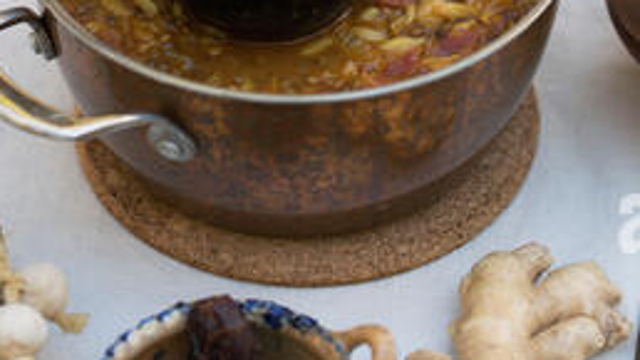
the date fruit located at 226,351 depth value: 715 mm.
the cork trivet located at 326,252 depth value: 815 mm.
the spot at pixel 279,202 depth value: 779 mm.
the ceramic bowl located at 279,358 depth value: 731 mm.
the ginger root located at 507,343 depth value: 750 mm.
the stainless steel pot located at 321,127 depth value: 739 mm.
